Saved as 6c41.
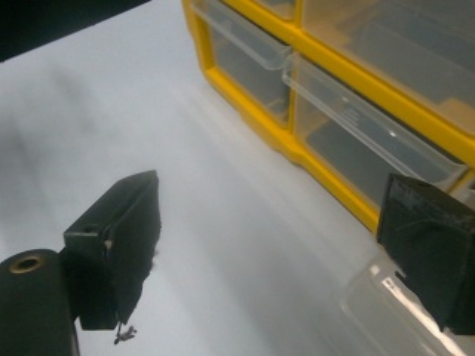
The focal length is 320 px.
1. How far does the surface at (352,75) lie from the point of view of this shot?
around 173 millimeters
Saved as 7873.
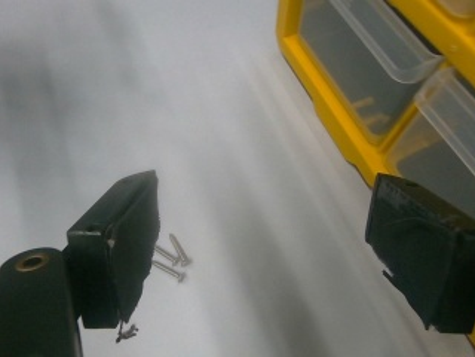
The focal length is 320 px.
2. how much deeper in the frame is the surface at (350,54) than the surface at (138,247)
around 120 millimeters
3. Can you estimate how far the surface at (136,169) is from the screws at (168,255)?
around 70 millimeters
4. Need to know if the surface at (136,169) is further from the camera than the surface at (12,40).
nope
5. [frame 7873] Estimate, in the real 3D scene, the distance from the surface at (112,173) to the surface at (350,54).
around 185 millimeters
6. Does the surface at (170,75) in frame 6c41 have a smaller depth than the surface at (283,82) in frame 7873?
nope
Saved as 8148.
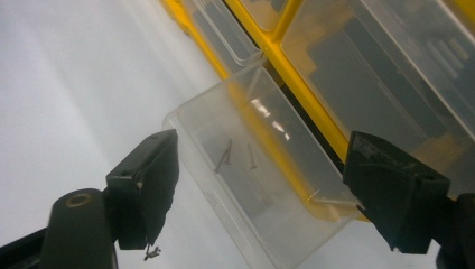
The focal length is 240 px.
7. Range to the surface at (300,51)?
around 150 millimeters
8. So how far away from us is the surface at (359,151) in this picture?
around 92 millimeters
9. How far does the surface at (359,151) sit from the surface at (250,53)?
around 106 millimeters
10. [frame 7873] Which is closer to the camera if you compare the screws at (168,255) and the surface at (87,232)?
the surface at (87,232)
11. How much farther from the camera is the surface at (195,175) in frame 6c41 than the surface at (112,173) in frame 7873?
46 millimeters
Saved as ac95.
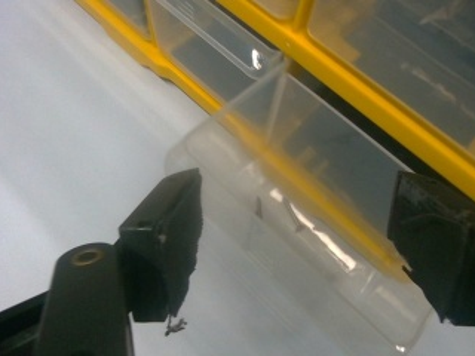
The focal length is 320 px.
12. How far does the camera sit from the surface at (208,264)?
around 220 millimeters
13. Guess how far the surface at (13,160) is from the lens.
around 242 millimeters
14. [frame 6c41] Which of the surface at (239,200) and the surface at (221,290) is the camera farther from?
the surface at (239,200)
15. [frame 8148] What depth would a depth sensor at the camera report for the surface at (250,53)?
around 168 millimeters
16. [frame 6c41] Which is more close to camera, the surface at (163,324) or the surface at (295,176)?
the surface at (163,324)
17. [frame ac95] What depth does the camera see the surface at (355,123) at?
around 154 millimeters
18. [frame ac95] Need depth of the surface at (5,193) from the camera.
around 232 millimeters
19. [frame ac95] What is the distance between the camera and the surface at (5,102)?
around 263 millimeters
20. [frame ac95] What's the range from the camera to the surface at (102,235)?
around 224 millimeters
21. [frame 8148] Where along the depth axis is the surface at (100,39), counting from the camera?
around 264 millimeters
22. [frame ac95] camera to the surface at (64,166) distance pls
around 243 millimeters
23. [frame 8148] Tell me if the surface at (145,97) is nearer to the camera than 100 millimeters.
nope
